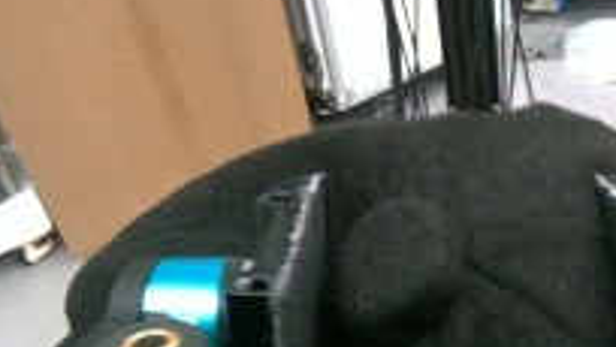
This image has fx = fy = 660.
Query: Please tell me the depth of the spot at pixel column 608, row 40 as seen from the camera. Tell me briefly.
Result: From the lens, the spot at pixel column 608, row 40 is about 2234 millimetres away.
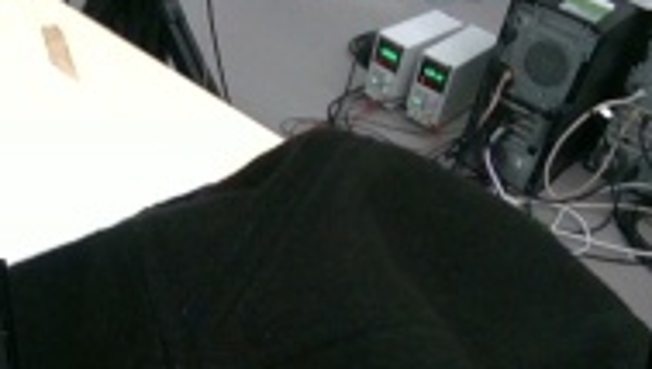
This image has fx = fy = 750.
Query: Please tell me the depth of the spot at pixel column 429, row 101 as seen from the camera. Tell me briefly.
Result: From the lens, the spot at pixel column 429, row 101 is about 1599 millimetres away.
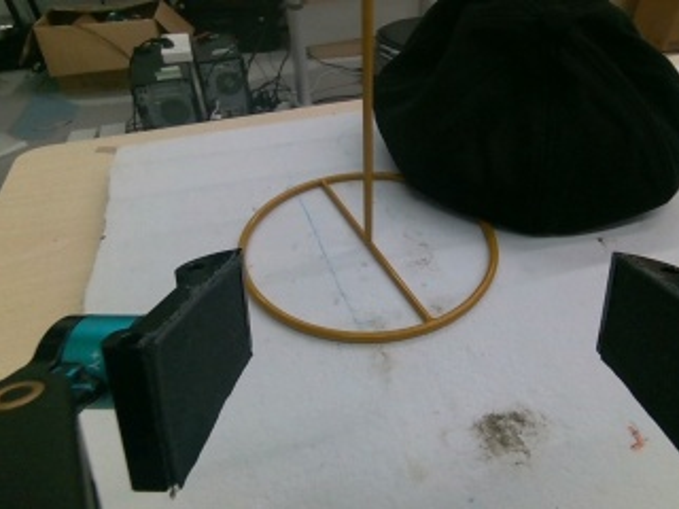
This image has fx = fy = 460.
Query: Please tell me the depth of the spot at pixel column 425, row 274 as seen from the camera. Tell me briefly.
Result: From the lens, the spot at pixel column 425, row 274 is about 270 millimetres away.
